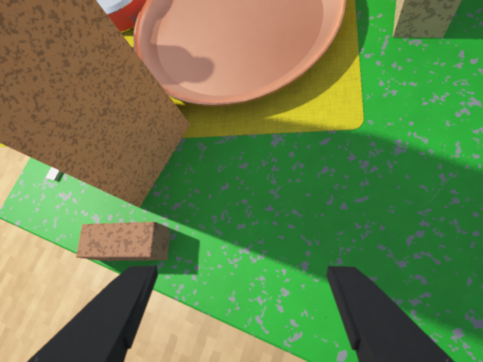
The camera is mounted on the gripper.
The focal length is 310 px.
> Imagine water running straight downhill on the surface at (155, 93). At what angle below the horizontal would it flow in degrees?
90
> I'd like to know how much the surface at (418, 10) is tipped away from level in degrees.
90
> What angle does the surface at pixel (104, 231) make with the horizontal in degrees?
0
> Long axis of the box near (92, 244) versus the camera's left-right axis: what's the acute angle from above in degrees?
1
